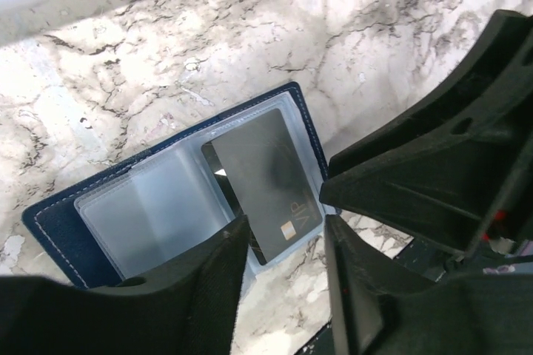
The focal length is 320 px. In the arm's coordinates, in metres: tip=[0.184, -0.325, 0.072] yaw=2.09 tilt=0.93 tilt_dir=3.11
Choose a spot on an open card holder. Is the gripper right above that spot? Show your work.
Open card holder: at (50, 226)
Going straight down, the gripper lands at: (241, 204)
Error right in the picture ≈ -0.090 m
Error up in the picture ≈ 0.000 m
Picture right, in the arm's axes = (cos(yaw), sin(yaw)) = (cos(2.09), sin(2.09)) = (-0.496, 0.868)
Picture up, in the arm's axes = (-sin(yaw), cos(yaw)) = (-0.868, -0.496)
Move = error right × picture right + error up × picture up = -0.090 × (-0.496, 0.868) + 0.000 × (-0.868, -0.496) = (0.045, -0.078) m
Target = tip + move = (0.184, -0.325) + (0.045, -0.078) = (0.229, -0.403) m
Length of the move = √(0.045² + (-0.078)²) = 0.090 m
Lined up (within 0.02 m)? 0.090 ≥ 0.02, so no
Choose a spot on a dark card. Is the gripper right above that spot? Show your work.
Dark card: at (261, 177)
Going straight down, the gripper lands at: (241, 204)
Error right in the picture ≈ 0.013 m
Error up in the picture ≈ 0.015 m
Picture right, in the arm's axes = (cos(yaw), sin(yaw)) = (cos(2.09), sin(2.09)) = (-0.496, 0.868)
Picture up, in the arm's axes = (-sin(yaw), cos(yaw)) = (-0.868, -0.496)
Move = error right × picture right + error up × picture up = 0.013 × (-0.496, 0.868) + 0.015 × (-0.868, -0.496) = (-0.019, 0.004) m
Target = tip + move = (0.184, -0.325) + (-0.019, 0.004) = (0.165, -0.321) m
Length of the move = √((-0.019)² + 0.004²) = 0.019 m
Lined up (within 0.02 m)? 0.019 < 0.02, so yes
